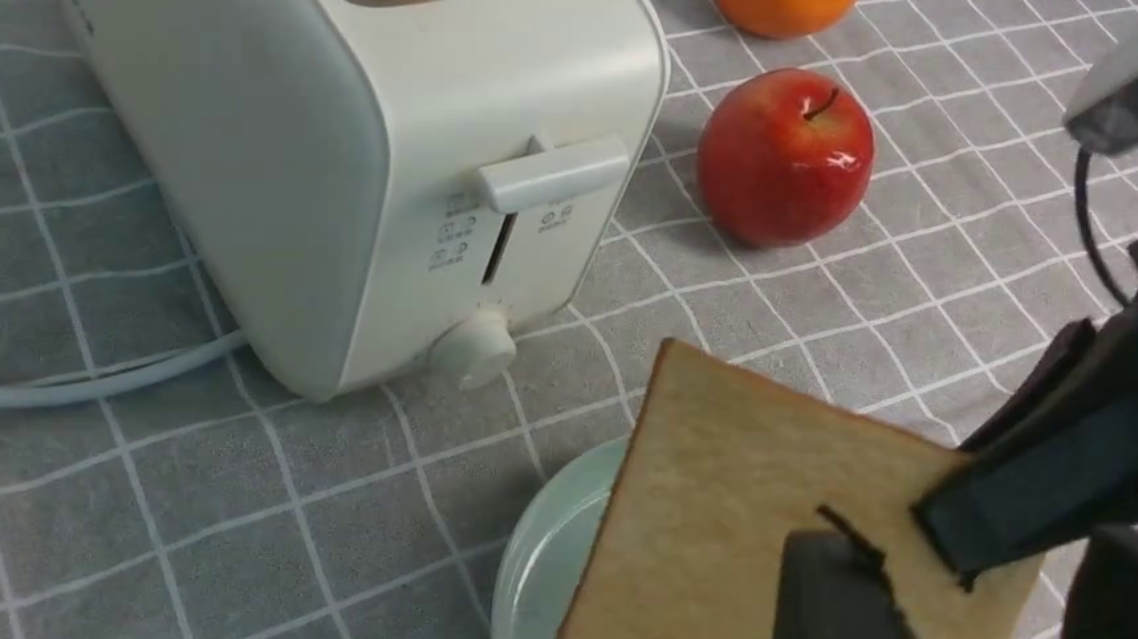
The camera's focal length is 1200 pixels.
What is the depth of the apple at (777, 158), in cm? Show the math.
Physical size ≈ 8.2 cm
Opposite edges: (696, 175), (874, 139)
Size in pixels = √((874 - 696)² + (175 - 139)²) = 182 px
Depth = focal length × physical size / size in pixels = 1200 × 8.2 / 182 = 54.1 cm
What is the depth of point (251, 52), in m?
0.359
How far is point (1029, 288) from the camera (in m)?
0.653
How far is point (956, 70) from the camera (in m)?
0.757
